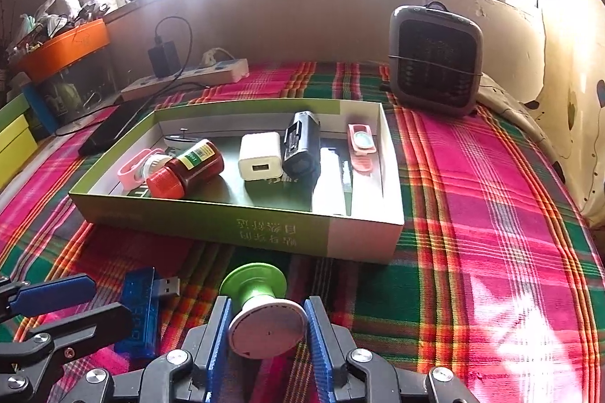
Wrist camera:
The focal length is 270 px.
In the photo, is the red-capped bottle further right or further left than the shallow green box located at <367, 235>?

Left.

Does the white charger appear to the left or to the right of the shallow green box located at <367, 235> in the frame?

Left.

For moving the red-capped bottle to the shallow green box located at <367, 235>, state the direction in the image: up or down.

Down.

which way does the shallow green box located at <367, 235> move in the image to get to the white charger, up or down?

Up.

does moving the shallow green box located at <367, 235> to the white charger mean bringing it closer to the camera or farther from the camera?

Farther.

